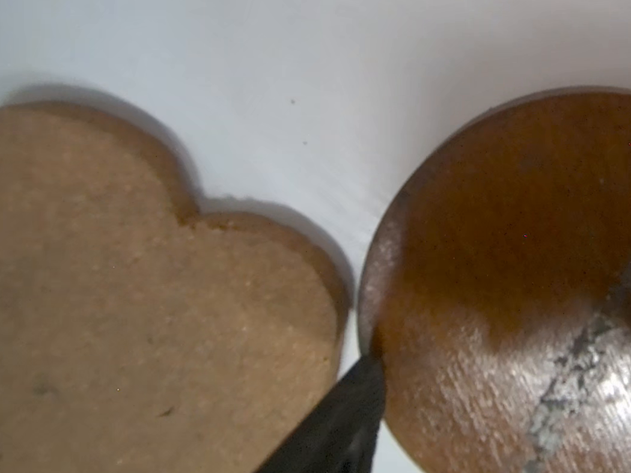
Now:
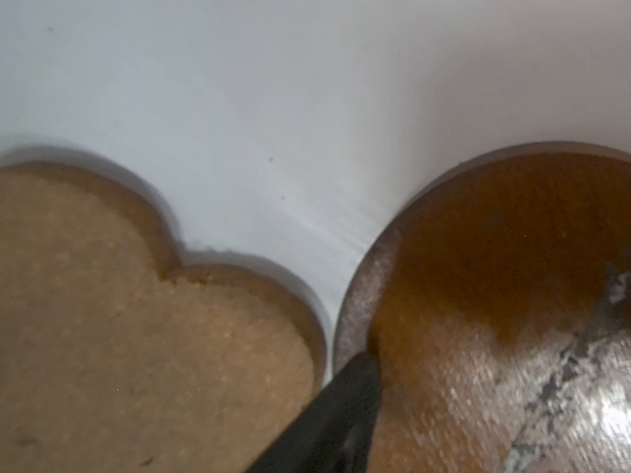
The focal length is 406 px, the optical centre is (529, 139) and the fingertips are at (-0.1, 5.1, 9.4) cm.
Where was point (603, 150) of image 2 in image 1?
out of view
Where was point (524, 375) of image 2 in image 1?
[556, 326]
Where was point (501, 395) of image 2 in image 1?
[531, 348]
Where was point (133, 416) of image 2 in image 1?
[152, 365]
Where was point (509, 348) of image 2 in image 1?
[541, 299]
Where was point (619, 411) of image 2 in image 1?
out of view
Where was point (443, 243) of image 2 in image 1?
[474, 189]
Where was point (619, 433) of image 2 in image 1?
out of view
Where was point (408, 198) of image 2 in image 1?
[437, 143]
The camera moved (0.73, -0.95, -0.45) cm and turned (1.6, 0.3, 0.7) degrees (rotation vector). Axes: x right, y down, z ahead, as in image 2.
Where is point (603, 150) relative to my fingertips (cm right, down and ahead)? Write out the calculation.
Match in image 1: out of view, so can't triangulate
Depth ≈ 9.8 cm
Right of the camera = (x − centre x) × depth ÷ focal length = (603 − 529) × 9.8 ÷ 406 = 1.8 cm
Down from the camera = (y − centre y) × depth ÷ focal length = (150 − 139) × 9.8 ÷ 406 = 0.3 cm
Offset = (right, down, depth) − fingertips = (1.8, 0.3, 9.8) − (-0.1, 5.1, 9.4) = (1.9, -4.8, 0.4) cm
Would the fingertips close on that exact spot? no
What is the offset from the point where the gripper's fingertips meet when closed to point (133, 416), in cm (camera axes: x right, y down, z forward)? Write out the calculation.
Match in image 1: (152, 365)
Lens distortion: small, but non-square pixels can throw off triangulation
Depth ≈ 10.4 cm
Right of the camera ≈ -10.2 cm
Down from the camera ≈ 6.7 cm
Offset = (right, down, depth) − fingertips = (-10.2, 6.7, 10.4) − (-0.1, 5.1, 9.4) = (-10.1, 1.6, 1.0) cm
Would the fingertips close on that exact spot? no
